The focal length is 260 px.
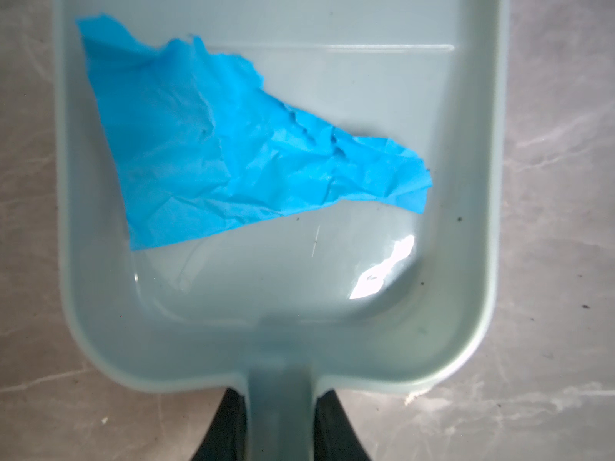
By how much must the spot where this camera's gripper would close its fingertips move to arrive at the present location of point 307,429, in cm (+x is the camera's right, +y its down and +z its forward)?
(1.1, 0.3, -2.1)

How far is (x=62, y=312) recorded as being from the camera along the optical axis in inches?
3.52

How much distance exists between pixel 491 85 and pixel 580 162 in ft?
0.138

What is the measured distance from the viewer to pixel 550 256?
4.17 inches

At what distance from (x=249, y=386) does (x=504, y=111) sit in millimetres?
118

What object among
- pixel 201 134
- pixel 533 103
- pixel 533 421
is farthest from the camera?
pixel 533 421

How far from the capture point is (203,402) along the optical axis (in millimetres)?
101

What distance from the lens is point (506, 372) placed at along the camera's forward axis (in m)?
0.112

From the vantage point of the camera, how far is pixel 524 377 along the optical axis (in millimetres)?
113

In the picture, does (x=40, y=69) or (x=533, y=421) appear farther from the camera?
(x=533, y=421)

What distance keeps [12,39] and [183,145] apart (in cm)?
6.9

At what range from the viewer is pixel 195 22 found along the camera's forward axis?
7.8 cm

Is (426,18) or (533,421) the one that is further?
(533,421)

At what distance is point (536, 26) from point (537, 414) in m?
0.135

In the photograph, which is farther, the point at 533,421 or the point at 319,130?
the point at 533,421

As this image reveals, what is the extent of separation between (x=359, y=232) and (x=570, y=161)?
0.077 m

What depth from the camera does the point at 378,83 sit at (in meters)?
0.088

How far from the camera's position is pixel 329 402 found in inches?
3.05

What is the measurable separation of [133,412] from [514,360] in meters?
0.153

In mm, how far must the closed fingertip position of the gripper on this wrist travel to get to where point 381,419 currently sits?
49

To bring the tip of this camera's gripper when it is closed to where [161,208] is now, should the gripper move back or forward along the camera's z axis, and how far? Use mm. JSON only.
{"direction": "back", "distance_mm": 18}

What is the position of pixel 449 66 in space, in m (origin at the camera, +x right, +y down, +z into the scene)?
(0.047, -0.051, 0.091)

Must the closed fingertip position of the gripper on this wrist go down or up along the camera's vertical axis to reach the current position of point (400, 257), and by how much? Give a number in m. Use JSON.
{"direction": "up", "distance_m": 0.040}

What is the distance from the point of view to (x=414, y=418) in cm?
11.2

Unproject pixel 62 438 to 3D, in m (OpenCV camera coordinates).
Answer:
(-0.101, 0.081, 0.098)

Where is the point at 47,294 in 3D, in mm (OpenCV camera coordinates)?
(-98, 23, 88)

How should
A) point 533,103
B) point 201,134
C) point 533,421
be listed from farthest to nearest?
1. point 533,421
2. point 533,103
3. point 201,134
